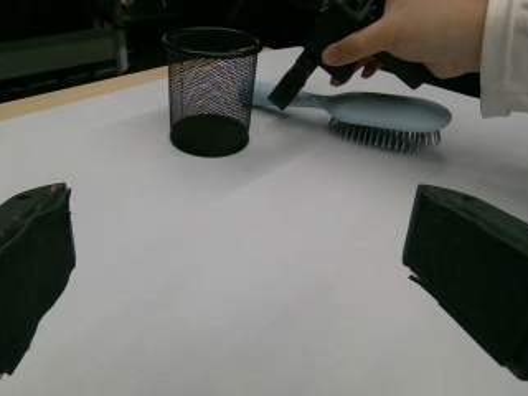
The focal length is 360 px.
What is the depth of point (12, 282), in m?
0.067
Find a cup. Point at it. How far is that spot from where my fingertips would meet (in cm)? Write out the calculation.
Where the fingertips would meet: pixel (247, 204), depth ~ 11.2 cm
Cup: pixel (212, 53), depth ~ 28.5 cm
Ahead = object depth - fingertip depth = 28.5 - 11.2 = 17.3 cm
Right of the fingertips ~ -1.3 cm
Down from the fingertips ~ -11.7 cm
Distance = sqrt(ahead**2 + right**2 + down**2) = sqrt(17.3**2 + (-1.3)**2 + (-11.7)**2) = 20.9 cm
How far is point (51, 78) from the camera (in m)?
2.013
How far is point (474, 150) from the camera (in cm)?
38.5
